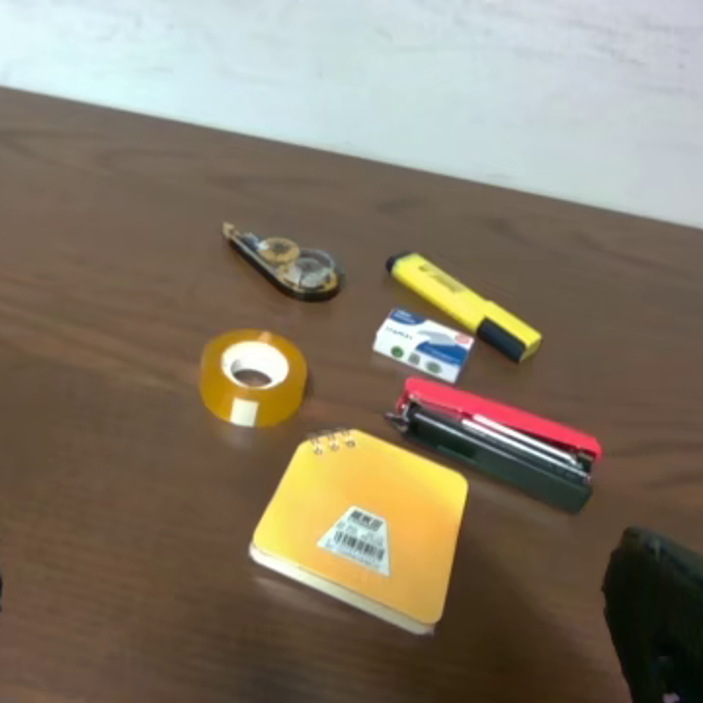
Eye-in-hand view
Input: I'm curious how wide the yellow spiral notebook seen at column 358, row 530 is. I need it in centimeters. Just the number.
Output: 7.8
